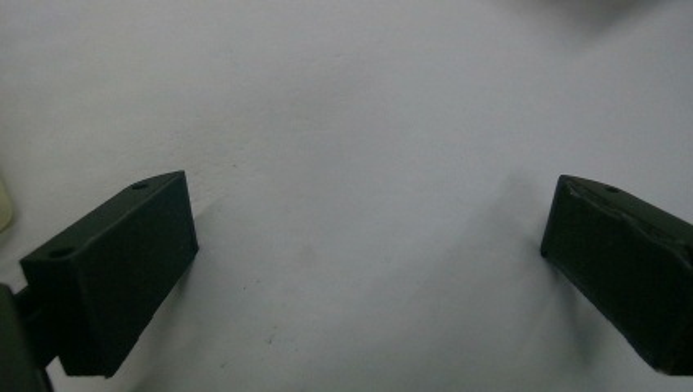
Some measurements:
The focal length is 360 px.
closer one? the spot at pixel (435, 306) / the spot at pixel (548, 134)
The spot at pixel (435, 306).
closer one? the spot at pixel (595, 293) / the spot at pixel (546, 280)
The spot at pixel (595, 293).
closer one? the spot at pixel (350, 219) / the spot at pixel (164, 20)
The spot at pixel (350, 219).
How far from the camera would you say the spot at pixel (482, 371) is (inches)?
3.3 inches.
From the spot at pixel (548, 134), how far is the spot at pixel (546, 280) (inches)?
1.9 inches.
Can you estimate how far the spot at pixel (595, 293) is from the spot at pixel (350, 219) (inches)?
2.3 inches.
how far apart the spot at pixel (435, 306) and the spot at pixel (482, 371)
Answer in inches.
0.7 inches.
